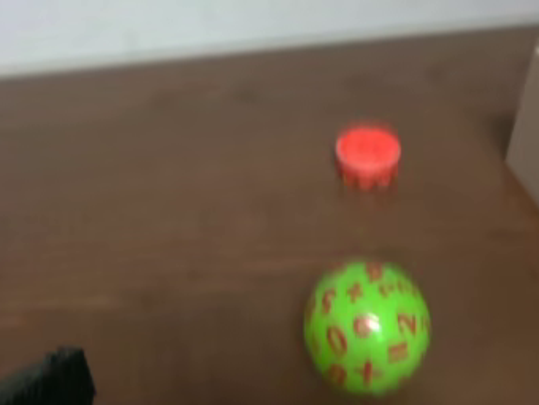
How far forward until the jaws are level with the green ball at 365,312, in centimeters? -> 12.1 cm
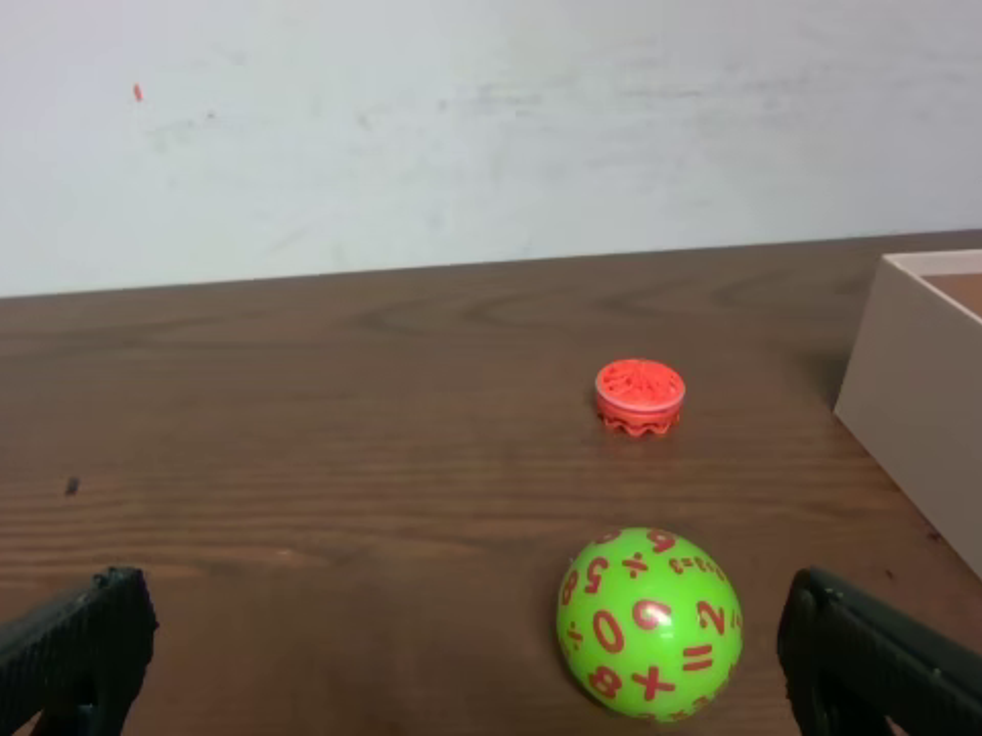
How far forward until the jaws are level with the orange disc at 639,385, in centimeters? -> 27.7 cm
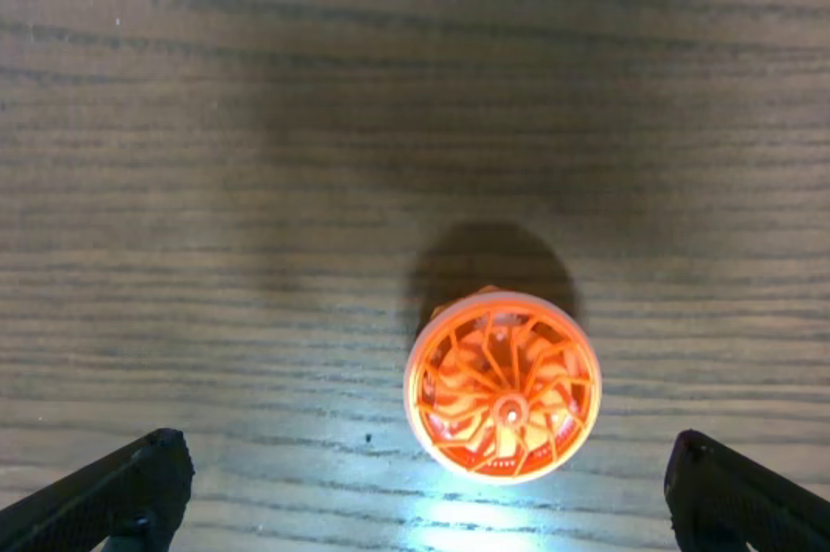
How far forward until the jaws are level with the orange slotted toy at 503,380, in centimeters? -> 3.1 cm
